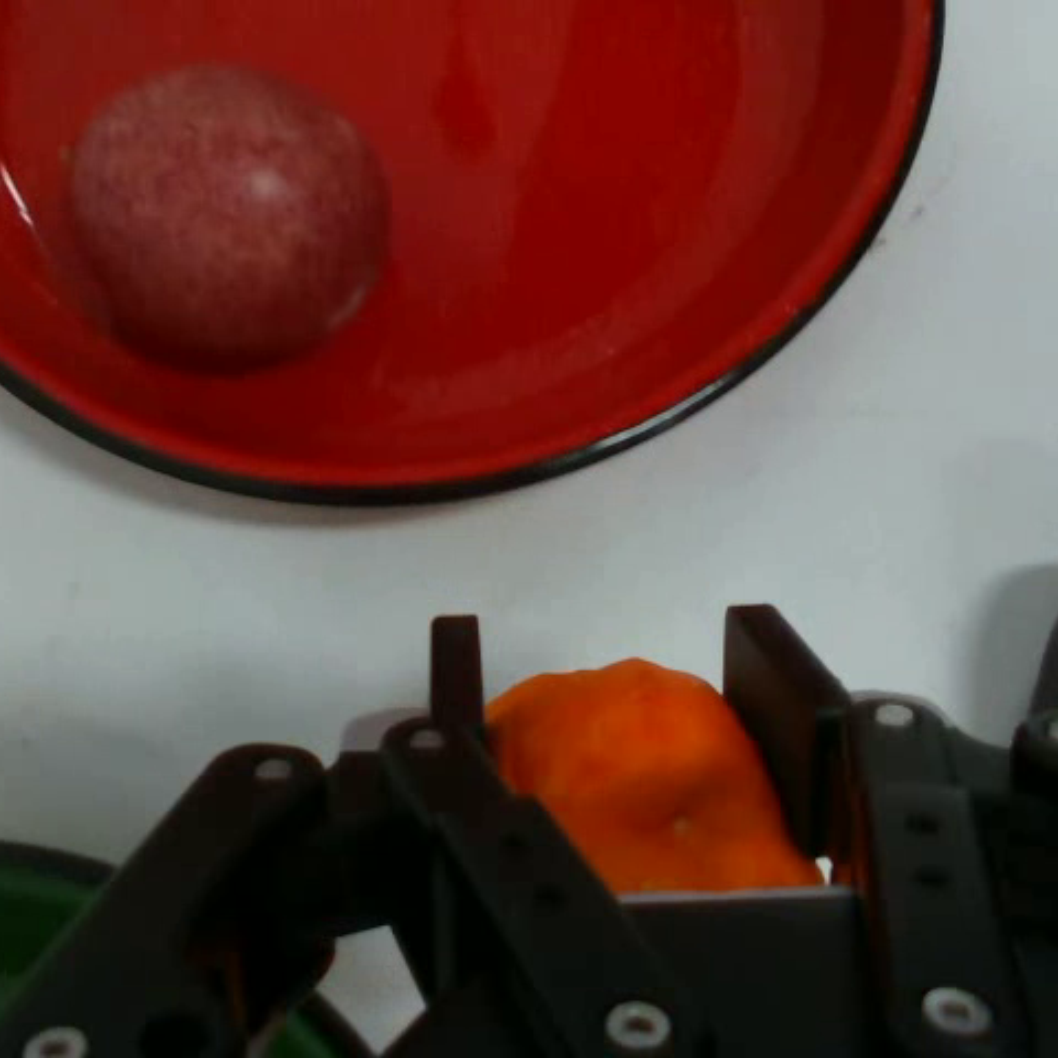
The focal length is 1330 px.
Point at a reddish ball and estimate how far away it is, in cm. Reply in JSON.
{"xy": [228, 214], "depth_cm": 24.8}
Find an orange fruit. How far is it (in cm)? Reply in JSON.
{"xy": [646, 772], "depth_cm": 16.7}
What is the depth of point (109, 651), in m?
0.280
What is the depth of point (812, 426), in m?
0.287
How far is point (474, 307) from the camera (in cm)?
29.2
